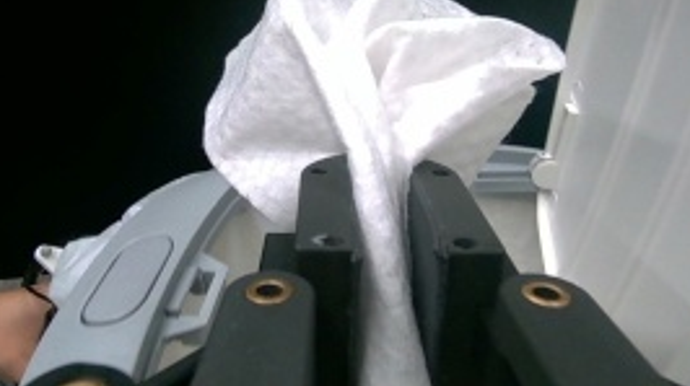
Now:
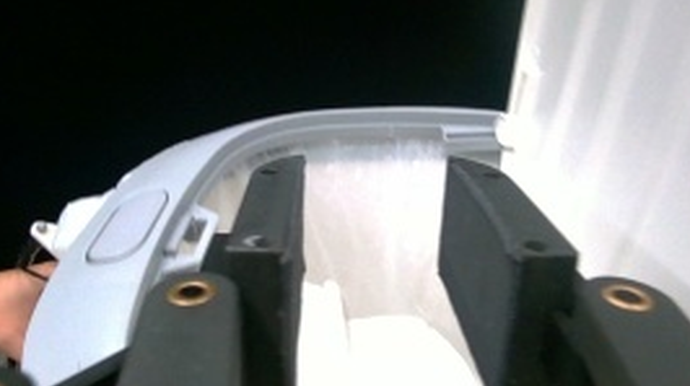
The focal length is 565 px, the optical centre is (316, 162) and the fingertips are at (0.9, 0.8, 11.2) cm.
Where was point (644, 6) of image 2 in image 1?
out of view
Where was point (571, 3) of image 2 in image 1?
[624, 39]
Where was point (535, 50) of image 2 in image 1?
[578, 86]
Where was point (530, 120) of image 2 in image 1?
[571, 158]
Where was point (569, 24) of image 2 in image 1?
[621, 61]
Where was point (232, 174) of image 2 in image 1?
[244, 211]
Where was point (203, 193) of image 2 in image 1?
[210, 240]
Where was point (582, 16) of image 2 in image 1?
[641, 58]
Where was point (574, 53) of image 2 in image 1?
[630, 94]
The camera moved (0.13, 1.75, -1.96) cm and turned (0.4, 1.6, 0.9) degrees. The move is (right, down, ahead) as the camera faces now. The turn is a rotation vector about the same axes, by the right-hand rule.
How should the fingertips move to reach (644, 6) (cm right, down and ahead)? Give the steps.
Same point in image 1: out of view, so can't triangulate
Depth by eye ≈ 15.8 cm
Right of the camera = (x - centre x) × depth / focal length = (644 - 316) × 15.8 / 565 = 9.2 cm
Down from the camera = (y - centre y) × depth / focal length = (6 - 162) × 15.8 / 565 = -4.4 cm
Offset = (right, down, depth) - fingertips = (9.2, -4.4, 15.8) - (0.9, 0.8, 11.2) = (8.3, -5.2, 4.6) cm
If I closed now, would that point be between the fingertips? no
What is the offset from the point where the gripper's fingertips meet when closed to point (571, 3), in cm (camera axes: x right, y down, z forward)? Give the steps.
Same point in image 1: (624, 39)
Lens distortion: small
With the camera's turn undone = (624, 39) rotated by (-0.4, -1.6, -0.9) degrees = (601, 40)
Parallax in y = 40 - 3 = 37 px
Pixels from centre = 40 - 162 = -122 px
Depth = (focal length × move down - pixels from centre × move ahead) / parallax = (565 × 1.75 - (-122) × (-1.96)) / 37 = (988.75 - 239.12) / 37 = 749.63 / 37 = 20.3 cm
Right of the camera = (x - centre x) × depth / focal length = (571 - 316) × 20.3 / 565 = 9.2 cm
Down from the camera = (y - centre y) × depth / focal length = (3 - 162) × 20.3 / 565 = -5.7 cm
Offset = (right, down, depth) - fingertips = (9.2, -5.7, 20.3) - (0.9, 0.8, 11.2) = (8.3, -6.5, 9.1) cm
If I closed now, would that point be between the fingertips? no
